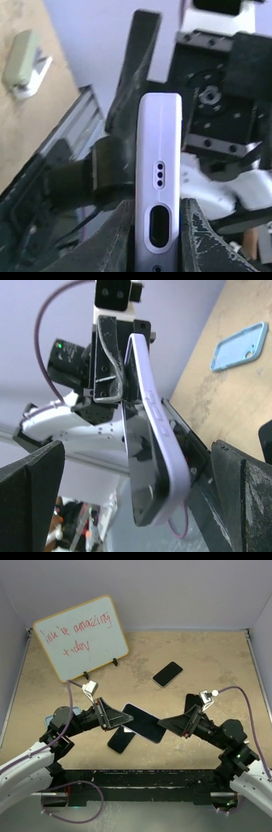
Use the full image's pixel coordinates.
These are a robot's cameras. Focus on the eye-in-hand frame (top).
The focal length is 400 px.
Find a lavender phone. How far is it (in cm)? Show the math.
Position in the image: (161, 135)
Endpoints: (134, 220), (179, 221)
Span in pixels = sqrt((179 - 134)**2 + (221 - 220)**2) = 45 px
True span ~ 1.2 cm
Distance from the camera = focal length * true span / span in pixels = 400 * 1.2 / 45 = 10.7 cm
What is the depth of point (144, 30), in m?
0.297
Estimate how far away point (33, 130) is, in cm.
54.8
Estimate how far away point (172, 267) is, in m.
0.102
